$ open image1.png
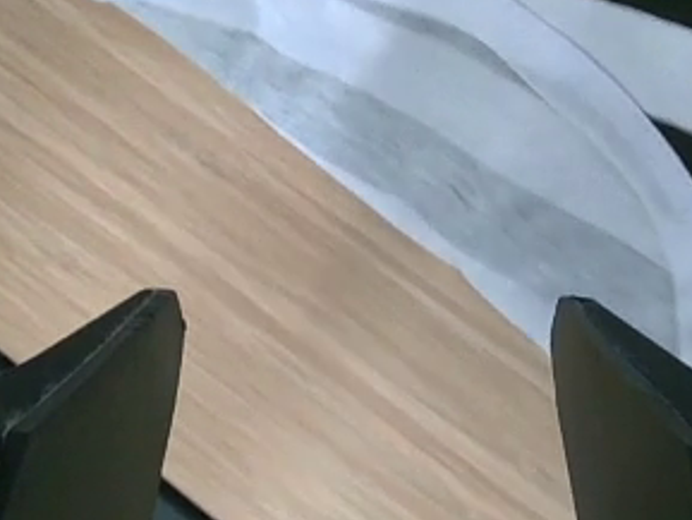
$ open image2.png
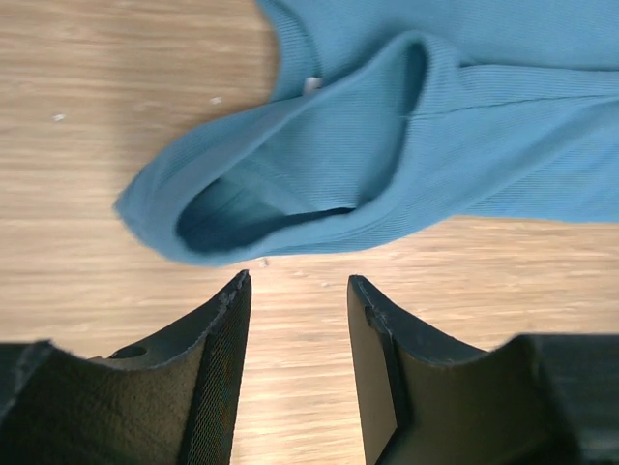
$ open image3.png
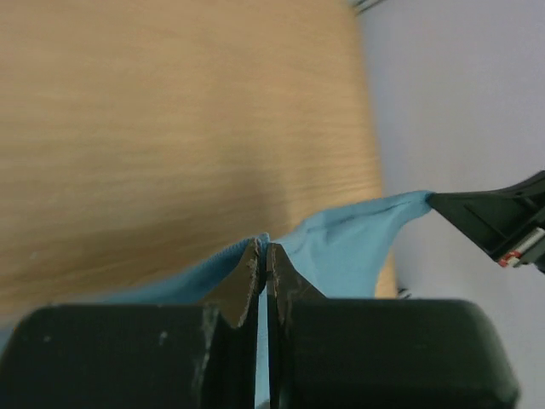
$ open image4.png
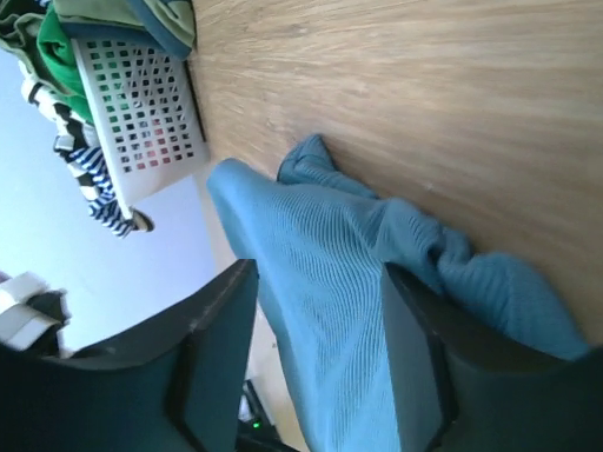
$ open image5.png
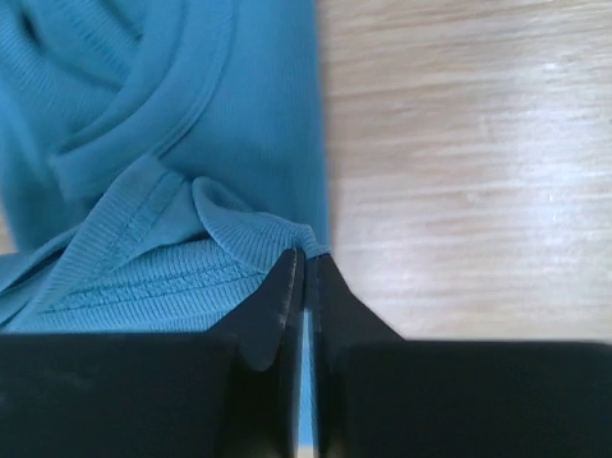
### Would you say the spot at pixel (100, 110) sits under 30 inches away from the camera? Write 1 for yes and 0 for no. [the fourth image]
1

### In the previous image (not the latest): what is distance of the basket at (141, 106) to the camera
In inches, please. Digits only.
19.1

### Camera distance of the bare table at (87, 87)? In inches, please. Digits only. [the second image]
7.7

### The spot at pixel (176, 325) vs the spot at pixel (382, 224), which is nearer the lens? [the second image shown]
spot at pixel (176, 325)

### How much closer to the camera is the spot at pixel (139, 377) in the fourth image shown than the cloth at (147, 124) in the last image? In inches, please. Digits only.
5.0

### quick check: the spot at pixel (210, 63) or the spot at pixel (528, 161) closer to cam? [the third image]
spot at pixel (210, 63)

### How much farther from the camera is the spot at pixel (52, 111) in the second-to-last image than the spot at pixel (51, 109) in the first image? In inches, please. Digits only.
12.0

